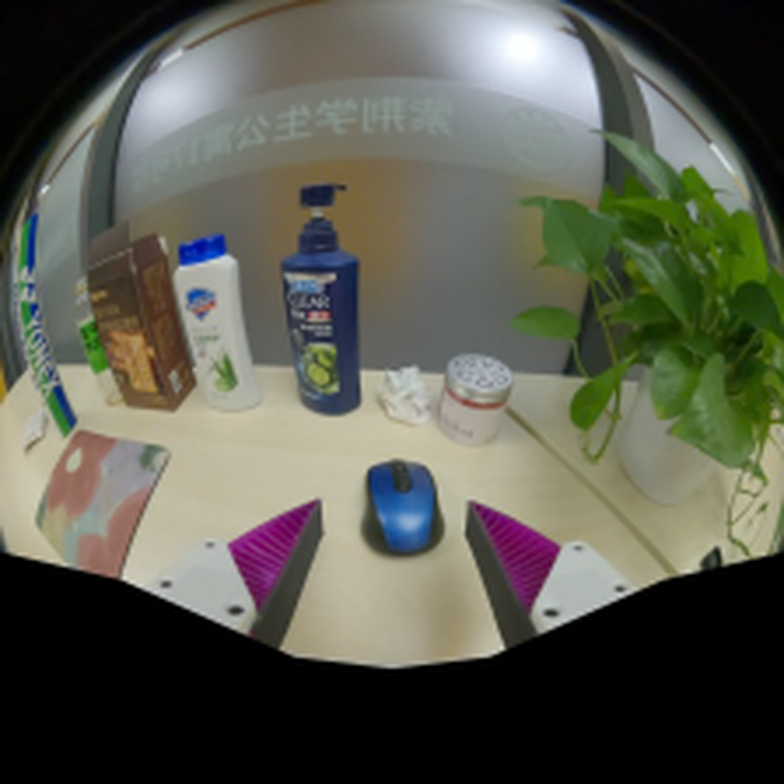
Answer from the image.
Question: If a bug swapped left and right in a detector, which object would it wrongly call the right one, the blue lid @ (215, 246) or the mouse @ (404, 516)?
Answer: the blue lid

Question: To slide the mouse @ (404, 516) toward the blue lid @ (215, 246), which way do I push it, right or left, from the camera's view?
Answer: left

